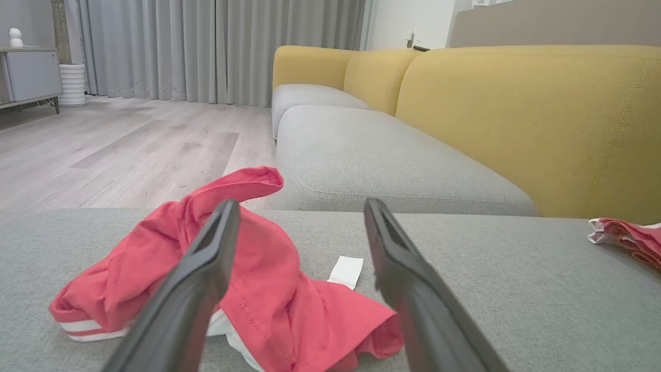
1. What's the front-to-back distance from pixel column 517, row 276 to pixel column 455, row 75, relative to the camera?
Around 84.7cm.
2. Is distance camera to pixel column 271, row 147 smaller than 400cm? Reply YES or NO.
YES.
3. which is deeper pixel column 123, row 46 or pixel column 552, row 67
Pixel column 123, row 46.
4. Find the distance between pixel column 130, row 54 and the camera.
Around 310.5cm.
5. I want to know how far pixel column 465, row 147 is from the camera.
Around 110.0cm.
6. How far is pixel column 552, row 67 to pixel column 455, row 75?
Around 40.2cm.
